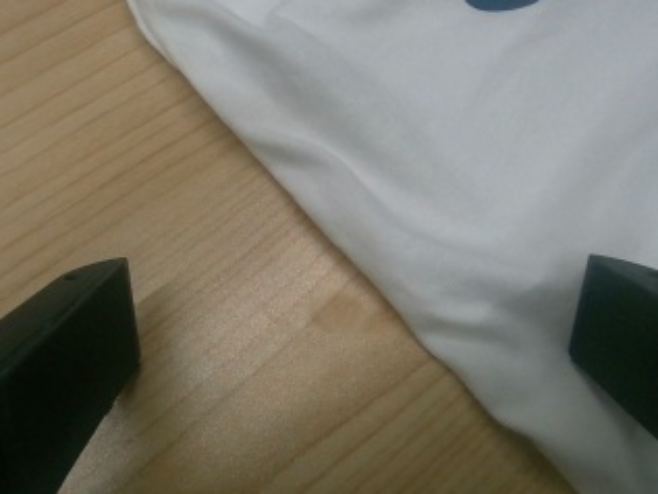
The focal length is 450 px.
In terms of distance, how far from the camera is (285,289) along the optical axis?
4.13 inches

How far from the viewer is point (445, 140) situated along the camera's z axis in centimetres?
11.9

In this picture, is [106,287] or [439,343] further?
[439,343]

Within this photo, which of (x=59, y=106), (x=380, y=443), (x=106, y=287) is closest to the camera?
(x=106, y=287)

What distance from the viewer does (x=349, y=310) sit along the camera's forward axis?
0.341 ft

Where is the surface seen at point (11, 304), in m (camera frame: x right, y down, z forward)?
(-0.073, 0.013, 0.099)

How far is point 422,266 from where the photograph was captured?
0.10 m

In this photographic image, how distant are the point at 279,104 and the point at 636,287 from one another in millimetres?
91

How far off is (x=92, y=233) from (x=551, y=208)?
0.11m

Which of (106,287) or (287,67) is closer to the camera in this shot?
(106,287)

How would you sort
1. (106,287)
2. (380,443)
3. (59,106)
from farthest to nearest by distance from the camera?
(59,106) → (380,443) → (106,287)

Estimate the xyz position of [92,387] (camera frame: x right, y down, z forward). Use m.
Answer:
(-0.038, 0.022, 0.070)

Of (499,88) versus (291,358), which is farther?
(499,88)

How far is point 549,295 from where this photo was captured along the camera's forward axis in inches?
4.04

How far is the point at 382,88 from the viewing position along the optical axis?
0.12m

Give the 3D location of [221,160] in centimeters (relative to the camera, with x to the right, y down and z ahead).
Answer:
(-2.8, -2.2, 11.6)

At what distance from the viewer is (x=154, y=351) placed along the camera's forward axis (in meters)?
0.10

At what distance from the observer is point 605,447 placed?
83 mm

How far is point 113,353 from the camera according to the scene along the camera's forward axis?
0.248 ft

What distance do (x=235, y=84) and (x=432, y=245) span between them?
69 millimetres

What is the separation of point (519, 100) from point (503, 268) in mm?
50

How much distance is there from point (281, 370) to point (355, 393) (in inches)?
0.67

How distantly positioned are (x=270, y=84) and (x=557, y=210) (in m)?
0.08
